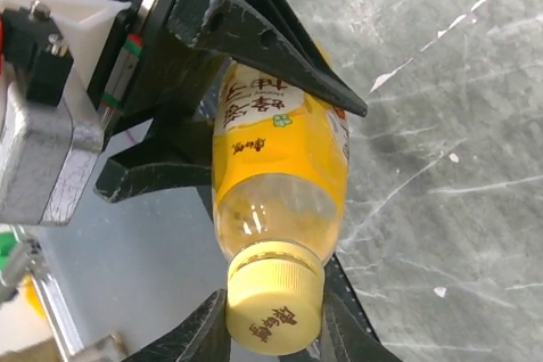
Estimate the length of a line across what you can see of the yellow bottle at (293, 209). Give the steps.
Physical span ~ 4.9 cm
Opposite edges: (214, 209), (343, 209)
Span in pixels = 343 - 214 = 129 px
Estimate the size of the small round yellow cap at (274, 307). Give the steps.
Physical span ~ 3.5 cm
Opposite edges: (273, 354), (277, 242)
Span in pixels = sqrt((277 - 273)**2 + (354 - 242)**2) = 112 px
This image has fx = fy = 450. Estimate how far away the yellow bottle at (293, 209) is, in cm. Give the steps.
Distance from the camera = focal length * physical span / span in pixels = 450 * 4.9 / 129 = 17.1 cm
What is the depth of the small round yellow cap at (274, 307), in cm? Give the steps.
Distance from the camera = focal length * physical span / span in pixels = 450 * 3.5 / 112 = 14.1 cm
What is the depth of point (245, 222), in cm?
16.0
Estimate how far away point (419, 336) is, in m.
0.378
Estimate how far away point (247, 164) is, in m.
0.169
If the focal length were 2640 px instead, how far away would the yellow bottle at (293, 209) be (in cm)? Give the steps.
Distance from the camera = focal length * physical span / span in pixels = 2640 * 4.9 / 129 = 100.3 cm
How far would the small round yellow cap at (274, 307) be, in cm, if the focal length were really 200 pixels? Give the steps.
Distance from the camera = focal length * physical span / span in pixels = 200 * 3.5 / 112 = 6.2 cm
